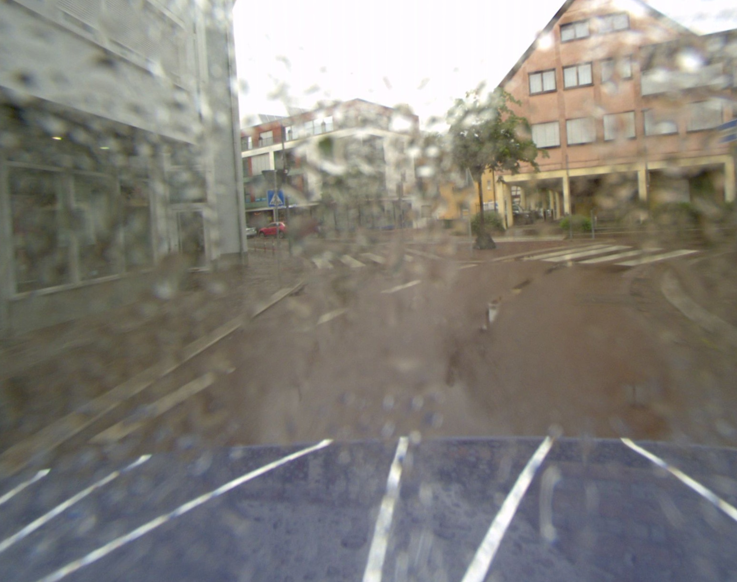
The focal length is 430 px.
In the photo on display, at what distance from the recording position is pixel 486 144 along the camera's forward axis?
1485 centimetres

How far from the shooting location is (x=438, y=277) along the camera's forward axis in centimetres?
1093

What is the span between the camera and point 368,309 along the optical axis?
8.14m

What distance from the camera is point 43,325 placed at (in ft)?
24.5

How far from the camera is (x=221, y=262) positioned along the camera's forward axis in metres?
17.2

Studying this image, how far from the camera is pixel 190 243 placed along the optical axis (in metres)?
17.4

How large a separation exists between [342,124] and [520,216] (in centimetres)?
1988

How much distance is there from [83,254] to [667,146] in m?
25.8

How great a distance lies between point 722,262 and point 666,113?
52.6 feet

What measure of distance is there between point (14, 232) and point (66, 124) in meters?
1.94

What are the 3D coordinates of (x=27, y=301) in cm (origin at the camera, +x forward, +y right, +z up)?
(726, -520, -10)

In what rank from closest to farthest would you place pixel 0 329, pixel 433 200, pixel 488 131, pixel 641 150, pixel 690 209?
pixel 0 329 < pixel 488 131 < pixel 690 209 < pixel 641 150 < pixel 433 200

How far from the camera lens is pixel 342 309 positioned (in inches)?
331

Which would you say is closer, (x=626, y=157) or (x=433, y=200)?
(x=626, y=157)

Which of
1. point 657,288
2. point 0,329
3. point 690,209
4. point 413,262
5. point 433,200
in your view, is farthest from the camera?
point 433,200

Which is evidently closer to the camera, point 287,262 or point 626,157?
point 287,262

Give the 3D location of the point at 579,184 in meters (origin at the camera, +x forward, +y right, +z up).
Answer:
(28.71, 15.10, 7.53)

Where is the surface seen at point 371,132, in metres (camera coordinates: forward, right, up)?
(38.63, 0.31, 14.77)

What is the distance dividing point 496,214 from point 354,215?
19.4 metres

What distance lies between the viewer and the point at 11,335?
22.8 feet

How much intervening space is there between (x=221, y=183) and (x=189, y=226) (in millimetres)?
2076

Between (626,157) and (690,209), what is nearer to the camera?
(690,209)

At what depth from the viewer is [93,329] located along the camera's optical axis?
7.85 m
